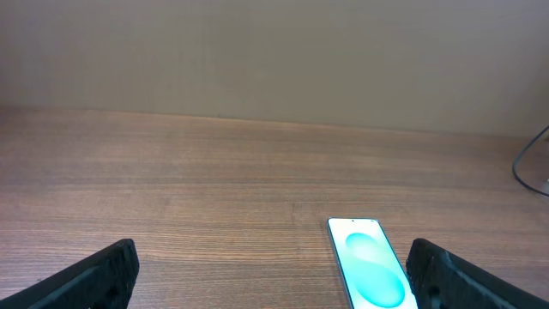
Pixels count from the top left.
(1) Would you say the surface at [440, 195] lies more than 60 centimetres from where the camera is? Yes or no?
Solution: no
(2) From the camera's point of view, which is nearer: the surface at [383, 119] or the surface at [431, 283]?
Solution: the surface at [431, 283]
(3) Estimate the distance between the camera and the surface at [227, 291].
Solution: 26.6 centimetres
